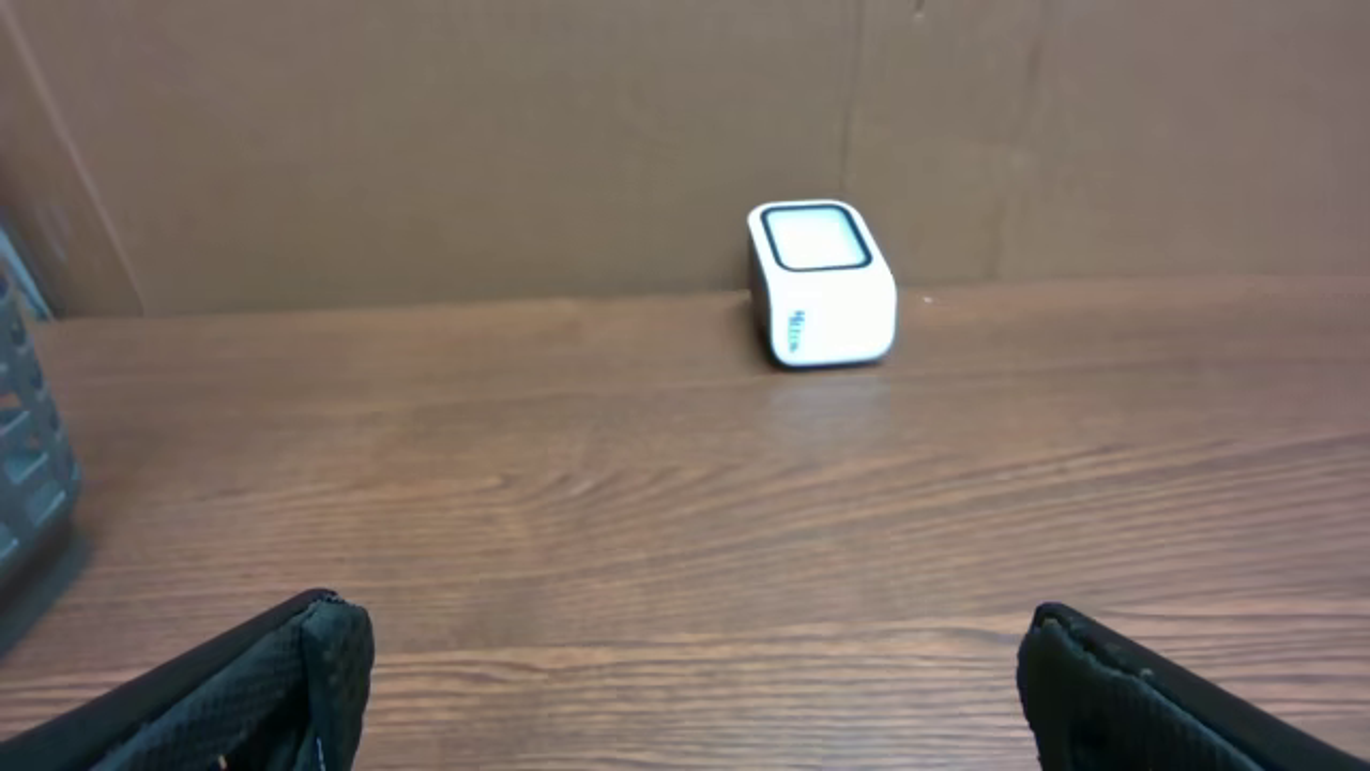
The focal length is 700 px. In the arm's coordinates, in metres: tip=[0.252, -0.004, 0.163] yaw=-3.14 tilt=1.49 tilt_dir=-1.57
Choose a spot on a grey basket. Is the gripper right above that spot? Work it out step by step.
Grey basket: at (39, 472)
Where the gripper would land: below the picture
Gap right in the picture ≈ -0.294 m
Gap up in the picture ≈ 0.182 m
Picture right, in the arm's axes = (cos(yaw), sin(yaw)) = (cos(-3.14), sin(-3.14)) = (-1.000, -0.002)
Picture up, in the arm's axes = (-sin(yaw), cos(yaw)) = (0.002, -1.000)
Move = gap right * picture right + gap up * picture up = -0.294 * (-1.000, -0.002) + 0.182 * (0.002, -1.000) = (0.294, -0.181) m
New position = tip + move = (0.252, -0.004) + (0.294, -0.181) = (0.546, -0.185) m
Distance to move = sqrt(0.294^2 + (-0.181)^2) = 0.345 m
Lined up (within 0.02 m)? 0.345 >= 0.02, so no
